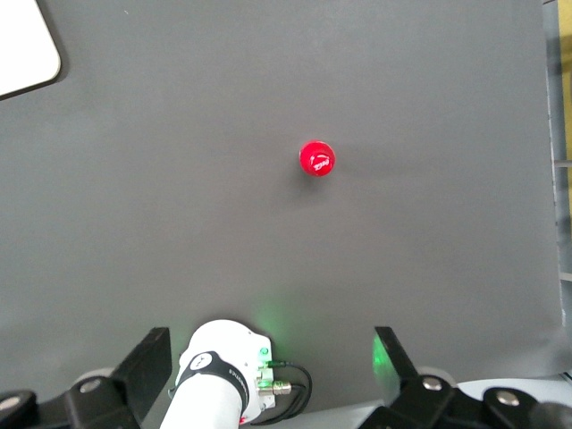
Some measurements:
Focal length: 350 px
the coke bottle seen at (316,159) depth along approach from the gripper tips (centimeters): 30
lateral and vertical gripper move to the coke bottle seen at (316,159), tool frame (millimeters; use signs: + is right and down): (42, -87)
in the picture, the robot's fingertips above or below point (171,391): above
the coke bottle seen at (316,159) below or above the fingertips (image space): above
